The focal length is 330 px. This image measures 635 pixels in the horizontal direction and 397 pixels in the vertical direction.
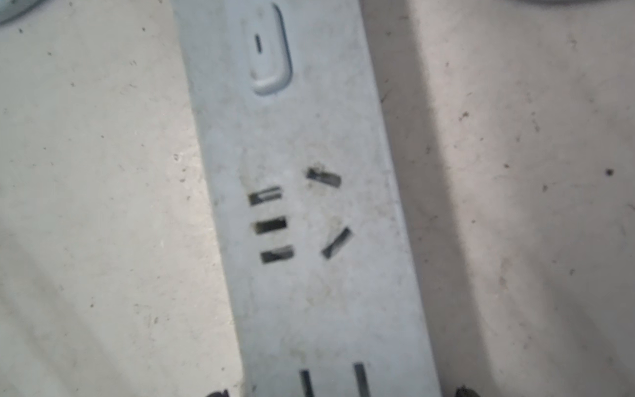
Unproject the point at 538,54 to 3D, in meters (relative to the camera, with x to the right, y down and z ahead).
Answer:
(0.064, -0.038, 0.093)

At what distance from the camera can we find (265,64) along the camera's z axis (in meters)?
0.081

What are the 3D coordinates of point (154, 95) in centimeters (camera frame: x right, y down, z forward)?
(-5.4, -3.1, 11.6)

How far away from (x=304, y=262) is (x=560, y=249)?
2.91 inches

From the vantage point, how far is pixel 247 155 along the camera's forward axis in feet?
0.265

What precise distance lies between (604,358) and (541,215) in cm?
4.2

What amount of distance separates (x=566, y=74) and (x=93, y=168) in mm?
152

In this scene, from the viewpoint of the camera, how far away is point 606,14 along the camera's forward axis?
91 mm

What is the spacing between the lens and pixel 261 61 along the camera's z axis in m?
0.081

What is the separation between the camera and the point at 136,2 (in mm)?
119

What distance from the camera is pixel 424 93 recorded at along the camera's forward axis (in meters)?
0.099

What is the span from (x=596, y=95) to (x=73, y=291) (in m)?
0.176

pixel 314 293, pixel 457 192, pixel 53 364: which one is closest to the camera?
pixel 314 293

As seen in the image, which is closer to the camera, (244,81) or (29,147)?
(244,81)

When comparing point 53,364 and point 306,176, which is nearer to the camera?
point 306,176

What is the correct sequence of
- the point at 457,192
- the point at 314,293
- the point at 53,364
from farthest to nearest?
the point at 53,364 > the point at 457,192 > the point at 314,293

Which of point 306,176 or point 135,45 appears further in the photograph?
point 135,45

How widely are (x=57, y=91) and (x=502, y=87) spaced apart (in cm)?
14.7

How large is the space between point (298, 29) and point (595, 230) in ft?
0.311

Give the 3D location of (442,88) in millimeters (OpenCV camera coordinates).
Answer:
(38, -30, 98)

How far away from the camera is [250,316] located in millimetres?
78

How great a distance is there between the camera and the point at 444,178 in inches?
3.79

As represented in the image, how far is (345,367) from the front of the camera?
0.233 ft
